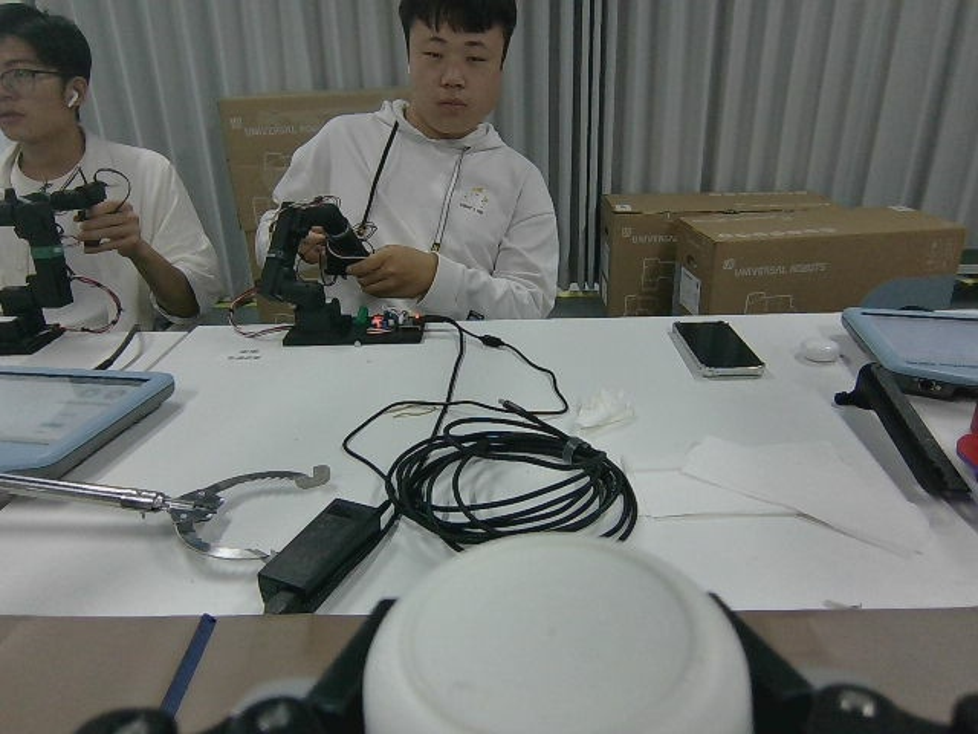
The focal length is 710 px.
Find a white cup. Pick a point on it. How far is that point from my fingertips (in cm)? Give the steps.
Where the fingertips would meet: at (544, 623), depth ≈ 16.0 cm
White cup: at (557, 633), depth ≈ 11.3 cm
Ahead = object depth − fingertip depth = 11.3 − 16.0 = -4.7 cm
Right of the fingertips ≈ -0.1 cm
Down from the fingertips ≈ -1.5 cm
Total distance = √(ahead² + right² + down²) = √((-4.7)² + (-0.1)² + (-1.5)²) = 4.9 cm
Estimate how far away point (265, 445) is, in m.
0.76
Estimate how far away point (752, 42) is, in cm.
295.5
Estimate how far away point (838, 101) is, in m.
3.04
